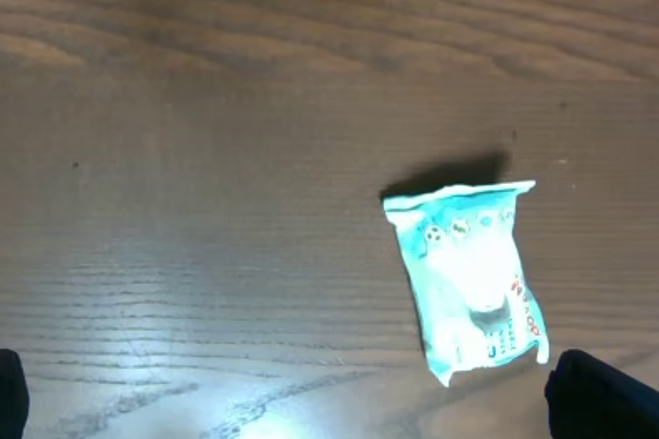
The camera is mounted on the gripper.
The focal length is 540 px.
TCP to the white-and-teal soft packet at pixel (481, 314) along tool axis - 18.4 cm.
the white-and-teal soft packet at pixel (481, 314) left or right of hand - Right.
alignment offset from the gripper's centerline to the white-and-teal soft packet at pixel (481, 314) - Right by 11.7 cm, then down by 13.3 cm.
